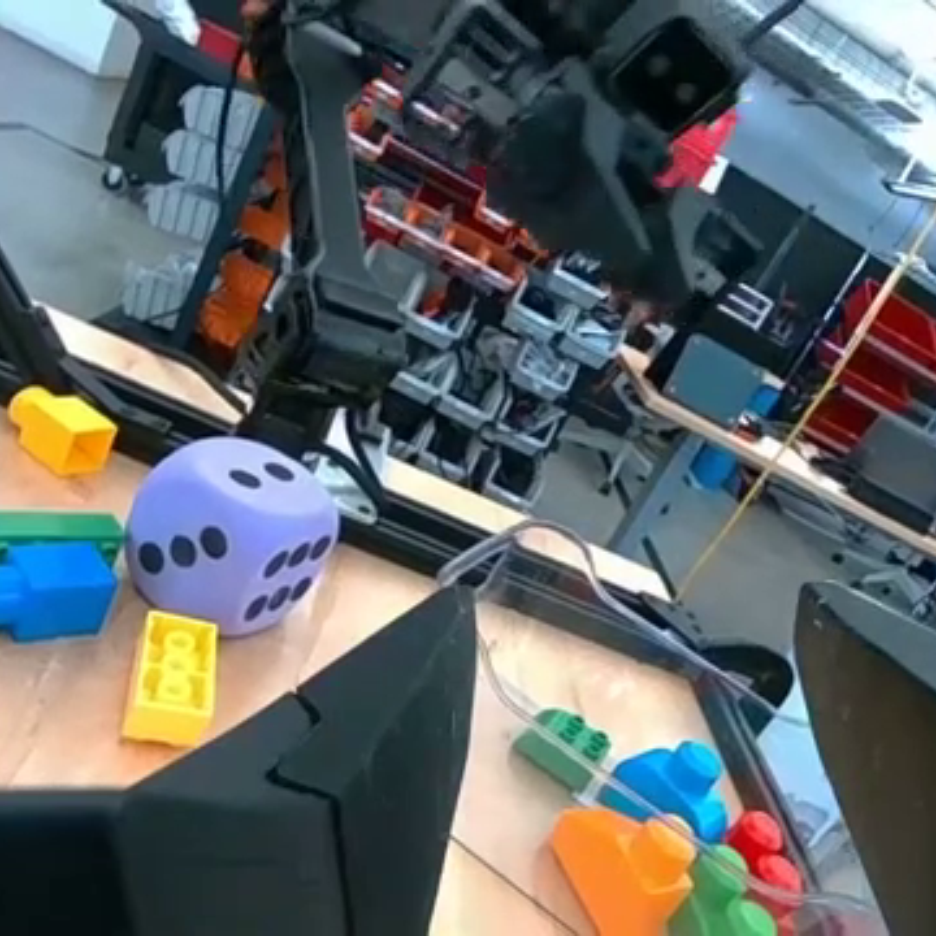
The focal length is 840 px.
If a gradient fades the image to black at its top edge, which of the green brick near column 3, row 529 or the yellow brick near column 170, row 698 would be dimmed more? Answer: the green brick
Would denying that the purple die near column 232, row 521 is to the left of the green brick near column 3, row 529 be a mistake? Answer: no
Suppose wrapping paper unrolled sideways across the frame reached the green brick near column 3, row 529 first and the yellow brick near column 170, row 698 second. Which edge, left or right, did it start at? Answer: left
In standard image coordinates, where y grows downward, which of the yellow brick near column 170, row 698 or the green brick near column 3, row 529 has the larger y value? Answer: the yellow brick
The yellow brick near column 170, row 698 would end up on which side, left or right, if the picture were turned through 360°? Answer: left
